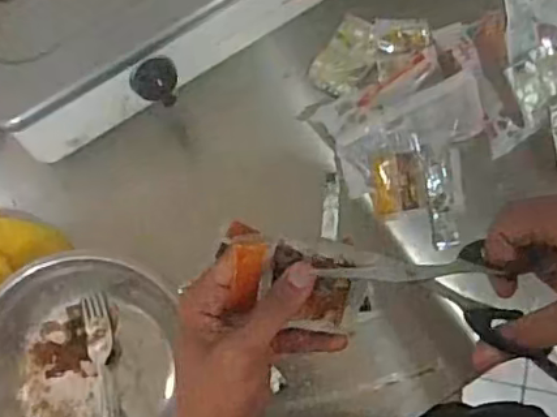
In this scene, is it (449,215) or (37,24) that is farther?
(449,215)

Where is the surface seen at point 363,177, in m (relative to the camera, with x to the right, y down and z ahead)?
(0.084, -0.030, 0.725)

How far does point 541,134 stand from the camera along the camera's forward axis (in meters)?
0.710

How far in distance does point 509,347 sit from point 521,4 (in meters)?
0.417

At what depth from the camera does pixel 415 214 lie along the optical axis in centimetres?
72.4

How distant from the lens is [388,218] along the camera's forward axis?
0.728m

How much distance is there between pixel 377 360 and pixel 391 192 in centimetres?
16.5

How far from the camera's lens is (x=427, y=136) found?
712 millimetres

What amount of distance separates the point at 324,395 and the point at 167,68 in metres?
0.341

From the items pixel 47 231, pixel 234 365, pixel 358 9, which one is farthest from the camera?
pixel 358 9

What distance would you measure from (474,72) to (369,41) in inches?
4.39

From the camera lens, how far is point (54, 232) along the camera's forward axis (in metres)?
0.717

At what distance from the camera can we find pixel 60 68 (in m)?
0.653

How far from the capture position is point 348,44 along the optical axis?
0.756m

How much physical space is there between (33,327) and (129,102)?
232 millimetres

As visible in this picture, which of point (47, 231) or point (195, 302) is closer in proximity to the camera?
point (195, 302)

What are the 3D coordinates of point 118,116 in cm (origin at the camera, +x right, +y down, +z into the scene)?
(-15.1, -8.7, 69.0)

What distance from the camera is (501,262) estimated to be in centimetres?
44.0

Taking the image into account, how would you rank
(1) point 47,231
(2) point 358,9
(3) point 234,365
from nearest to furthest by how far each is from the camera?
1. (3) point 234,365
2. (1) point 47,231
3. (2) point 358,9

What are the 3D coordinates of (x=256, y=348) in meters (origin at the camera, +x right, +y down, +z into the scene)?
(-0.013, 0.079, 0.413)

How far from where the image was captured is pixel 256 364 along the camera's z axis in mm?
413

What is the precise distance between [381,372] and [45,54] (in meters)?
0.428

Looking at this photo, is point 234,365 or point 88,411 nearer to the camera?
point 234,365
